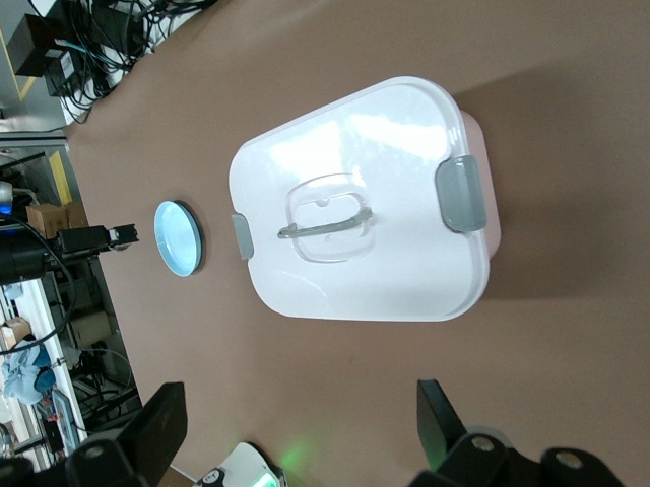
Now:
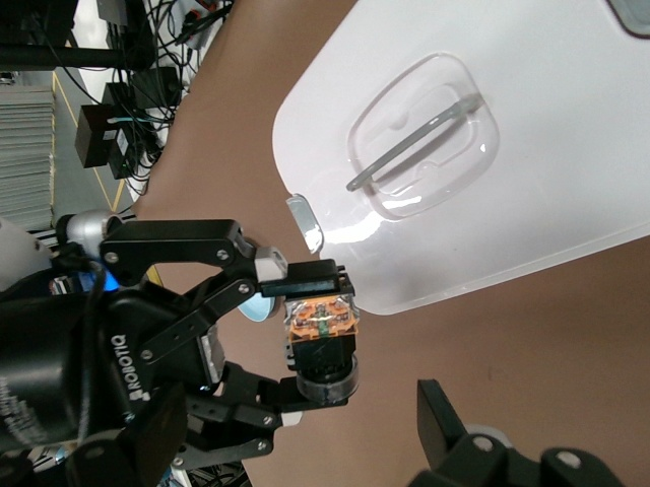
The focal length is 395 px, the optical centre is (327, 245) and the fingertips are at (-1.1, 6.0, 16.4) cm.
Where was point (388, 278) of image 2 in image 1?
[292, 294]
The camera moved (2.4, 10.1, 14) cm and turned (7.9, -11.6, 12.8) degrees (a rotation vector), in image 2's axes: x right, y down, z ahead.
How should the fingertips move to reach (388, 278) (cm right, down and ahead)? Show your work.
Same point in image 1: (292, 294)
Lens distortion: small
Corrected for the turn = (292, 294) rotated by (-7.9, 11.6, -12.8) degrees = (390, 349)
Parallax in y = 349 - 278 = 71 px
Pixels from centre = 349 - 245 = 104 px
Depth = (focal length * move down - pixels from centre * move ahead) / parallax = (395 * 10.1 - 104 * 14) / 71 = (3989.5 - 1456) / 71 = 2533.5 / 71 = 35.7 cm
Right of the camera = (x - centre x) * depth / focal length = (388 - 327) * 35.7 / 395 = 5.5 cm
Down from the camera = (y - centre y) * depth / focal length = (278 - 245) * 35.7 / 395 = 3.0 cm
From the fingertips = (right, down, depth) - fingertips = (5.5, 3.0, 35.7) - (-1.1, 6.0, 16.4) = (6.6, -3.0, 19.3) cm
Between the fingers? no
